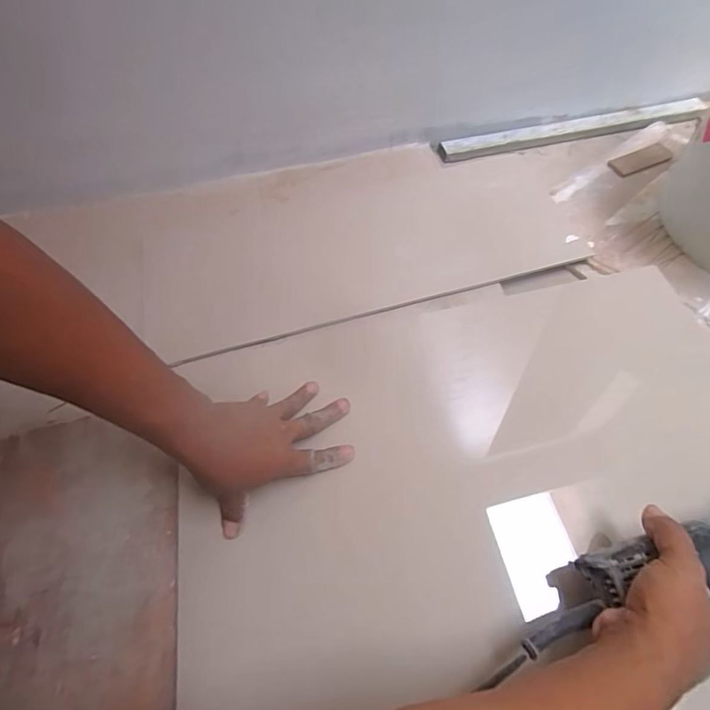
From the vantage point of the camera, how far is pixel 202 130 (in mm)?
647

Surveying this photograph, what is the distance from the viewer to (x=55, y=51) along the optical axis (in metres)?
0.478

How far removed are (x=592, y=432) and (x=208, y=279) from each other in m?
2.193

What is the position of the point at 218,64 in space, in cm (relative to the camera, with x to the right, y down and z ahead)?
(-16.8, -36.2, 55.1)

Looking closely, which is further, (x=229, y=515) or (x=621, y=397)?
(x=621, y=397)

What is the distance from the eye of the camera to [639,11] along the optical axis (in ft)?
2.193

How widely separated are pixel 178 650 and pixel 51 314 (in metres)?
0.317

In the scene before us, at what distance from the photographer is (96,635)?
0.465m

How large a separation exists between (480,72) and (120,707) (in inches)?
33.57

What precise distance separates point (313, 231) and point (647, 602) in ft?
1.851

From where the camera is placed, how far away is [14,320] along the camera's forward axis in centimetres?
27.1

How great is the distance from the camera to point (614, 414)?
89.19 inches

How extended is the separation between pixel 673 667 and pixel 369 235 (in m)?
0.555

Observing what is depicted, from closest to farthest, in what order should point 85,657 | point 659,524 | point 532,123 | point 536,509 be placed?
point 659,524 < point 85,657 < point 532,123 < point 536,509

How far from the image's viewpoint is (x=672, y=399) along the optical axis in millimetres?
2098

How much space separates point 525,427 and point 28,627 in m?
2.390

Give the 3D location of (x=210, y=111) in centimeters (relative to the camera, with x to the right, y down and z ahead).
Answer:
(-19.7, -33.7, 61.9)

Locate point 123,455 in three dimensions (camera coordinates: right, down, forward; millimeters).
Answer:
(-244, 99, 535)

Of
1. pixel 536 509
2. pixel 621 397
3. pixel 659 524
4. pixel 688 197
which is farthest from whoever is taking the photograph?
pixel 536 509

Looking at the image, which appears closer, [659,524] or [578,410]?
[659,524]

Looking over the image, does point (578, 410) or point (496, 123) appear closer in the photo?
point (496, 123)

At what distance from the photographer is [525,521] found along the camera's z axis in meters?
2.530

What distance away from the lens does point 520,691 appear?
0.298 m
